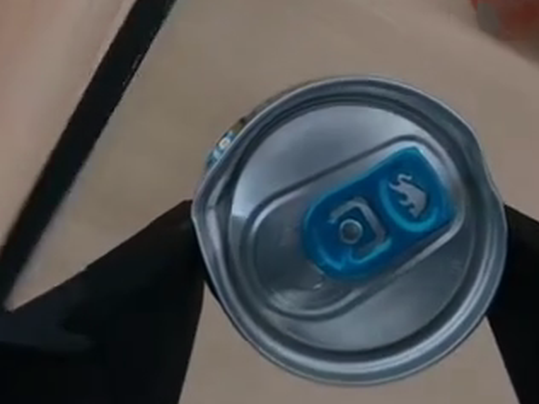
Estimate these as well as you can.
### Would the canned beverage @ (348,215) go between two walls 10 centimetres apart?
Yep

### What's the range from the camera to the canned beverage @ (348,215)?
8.9 centimetres

